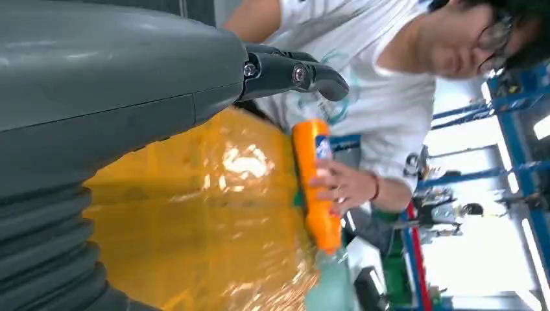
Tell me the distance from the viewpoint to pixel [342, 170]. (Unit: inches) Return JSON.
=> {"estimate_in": 21}
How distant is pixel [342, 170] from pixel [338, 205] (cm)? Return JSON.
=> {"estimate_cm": 6}
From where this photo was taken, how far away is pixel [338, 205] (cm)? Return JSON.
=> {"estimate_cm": 52}
